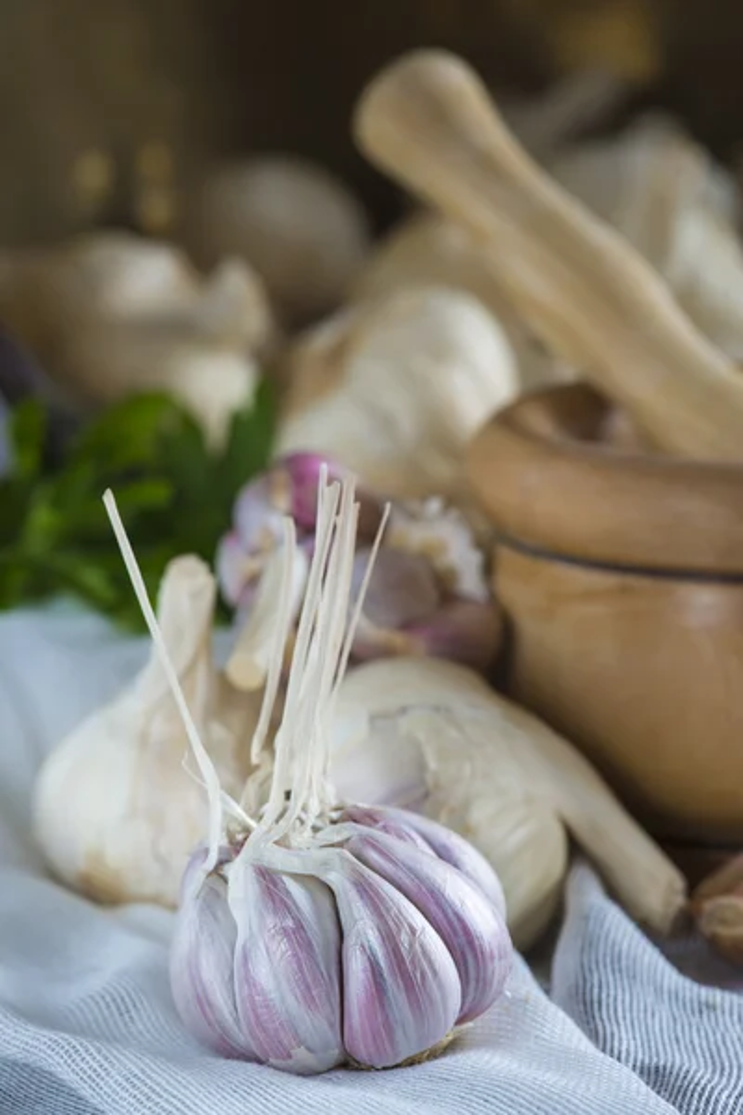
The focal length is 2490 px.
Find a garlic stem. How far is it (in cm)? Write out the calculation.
Pixel: (171, 682)
Edges: (108, 489), (216, 861)
Apparent size = sqrt((216 - 108)**2 + (861 - 489)**2) = 387 px
Real size ~ 6.1 cm
Depth = focal length * real size / apparent size = 2490 * 6.1 / 387 = 39.2 cm
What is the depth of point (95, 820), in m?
0.459
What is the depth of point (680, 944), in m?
0.462
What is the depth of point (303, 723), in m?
0.399
